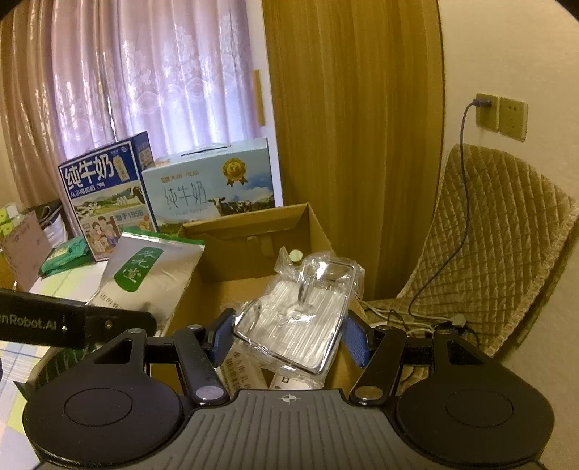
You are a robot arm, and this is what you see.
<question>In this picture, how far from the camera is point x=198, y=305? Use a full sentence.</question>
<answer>The range from the camera to point x=198, y=305 is 0.423 metres.</answer>
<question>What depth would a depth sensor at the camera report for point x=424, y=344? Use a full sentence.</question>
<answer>The camera sees point x=424, y=344 at a depth of 0.083 metres.</answer>
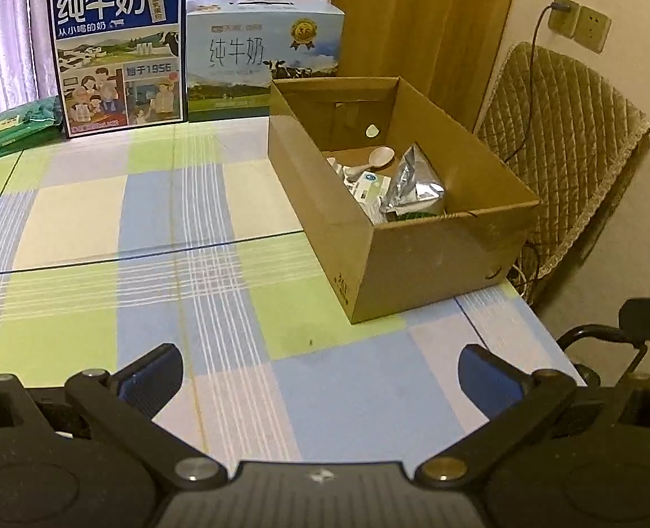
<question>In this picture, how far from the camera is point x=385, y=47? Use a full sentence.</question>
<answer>The range from the camera to point x=385, y=47 is 0.866 metres.</answer>
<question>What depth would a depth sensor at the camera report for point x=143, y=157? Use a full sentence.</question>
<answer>The camera sees point x=143, y=157 at a depth of 0.611 metres.</answer>
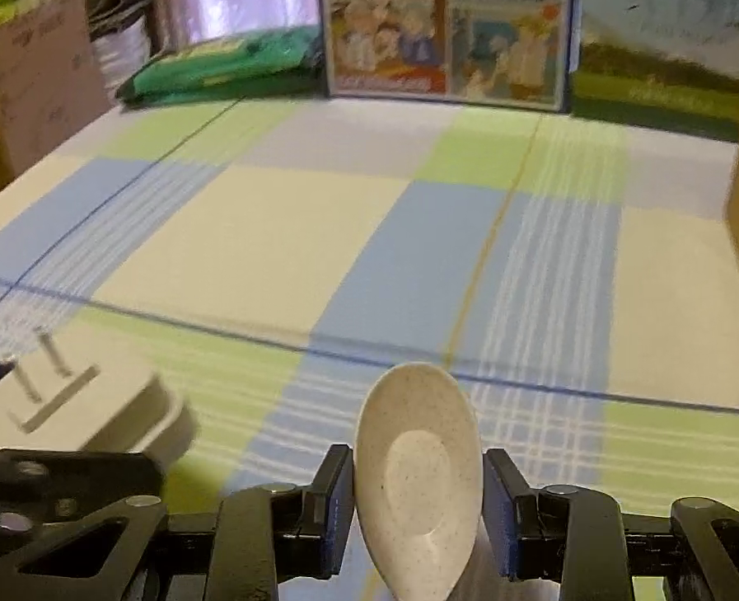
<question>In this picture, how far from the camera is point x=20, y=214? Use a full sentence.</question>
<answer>The range from the camera to point x=20, y=214 is 0.443 metres.</answer>
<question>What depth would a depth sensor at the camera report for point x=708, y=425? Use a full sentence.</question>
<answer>The camera sees point x=708, y=425 at a depth of 0.241 metres.</answer>
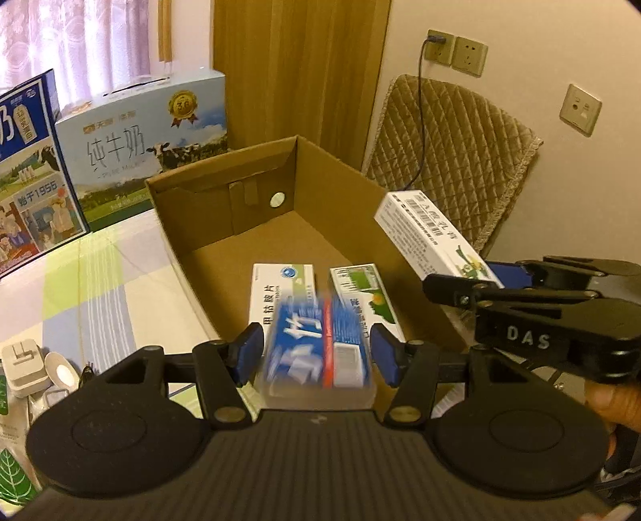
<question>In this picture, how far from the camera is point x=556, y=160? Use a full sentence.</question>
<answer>The range from the camera to point x=556, y=160 is 0.483 metres.</answer>
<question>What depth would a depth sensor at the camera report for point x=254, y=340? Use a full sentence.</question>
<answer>The camera sees point x=254, y=340 at a depth of 0.126 metres.</answer>
